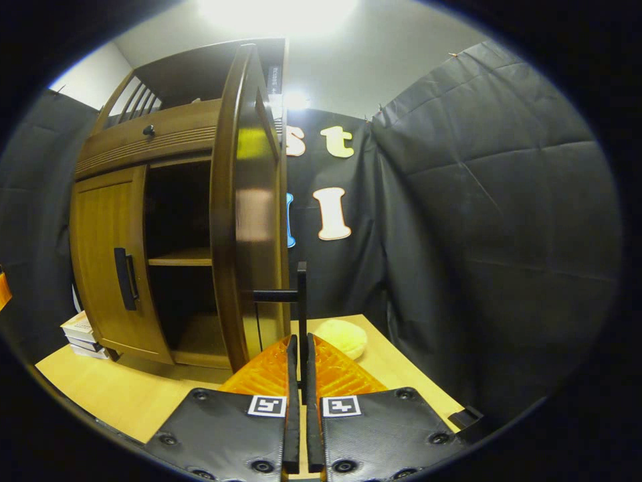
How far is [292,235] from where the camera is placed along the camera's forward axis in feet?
3.421

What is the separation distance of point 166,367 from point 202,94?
1090mm

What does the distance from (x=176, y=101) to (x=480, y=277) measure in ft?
4.659

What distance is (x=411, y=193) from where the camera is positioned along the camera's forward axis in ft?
3.101

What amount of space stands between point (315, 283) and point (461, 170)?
2.892 ft

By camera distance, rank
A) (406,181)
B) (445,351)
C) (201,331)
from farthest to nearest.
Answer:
1. (406,181)
2. (445,351)
3. (201,331)

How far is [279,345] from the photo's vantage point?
0.114 m

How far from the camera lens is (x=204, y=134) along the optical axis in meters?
0.308

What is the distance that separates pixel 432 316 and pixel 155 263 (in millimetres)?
991

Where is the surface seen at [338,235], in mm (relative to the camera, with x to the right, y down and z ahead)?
(94, -30, 1123)

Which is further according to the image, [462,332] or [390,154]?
[390,154]

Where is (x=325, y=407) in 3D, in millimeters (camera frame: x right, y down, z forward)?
(3, 67, 55)

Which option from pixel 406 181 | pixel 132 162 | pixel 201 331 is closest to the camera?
pixel 132 162

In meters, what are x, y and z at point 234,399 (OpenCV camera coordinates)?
(-0.030, 0.065, 0.053)

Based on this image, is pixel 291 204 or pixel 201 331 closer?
pixel 201 331

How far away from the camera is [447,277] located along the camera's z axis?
2.472ft

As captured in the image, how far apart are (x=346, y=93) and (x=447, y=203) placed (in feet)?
4.041

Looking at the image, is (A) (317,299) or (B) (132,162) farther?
(A) (317,299)

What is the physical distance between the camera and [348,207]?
1150 millimetres

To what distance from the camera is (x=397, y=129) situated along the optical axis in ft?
3.221

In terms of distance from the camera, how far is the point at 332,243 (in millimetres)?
1107

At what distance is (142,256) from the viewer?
0.286 m

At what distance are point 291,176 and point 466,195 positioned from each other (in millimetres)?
817
